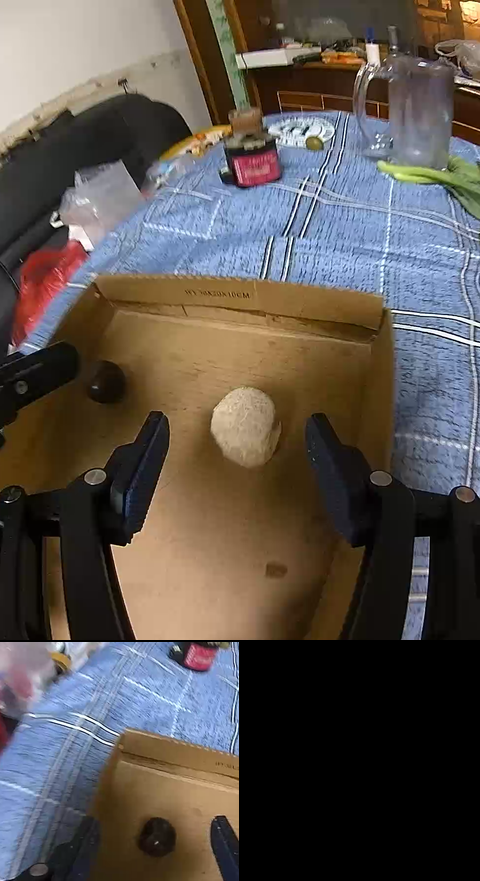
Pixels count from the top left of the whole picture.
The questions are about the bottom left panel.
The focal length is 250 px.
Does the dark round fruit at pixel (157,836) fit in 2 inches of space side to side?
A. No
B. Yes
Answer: B
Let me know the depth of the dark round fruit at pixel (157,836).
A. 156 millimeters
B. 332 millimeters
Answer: A
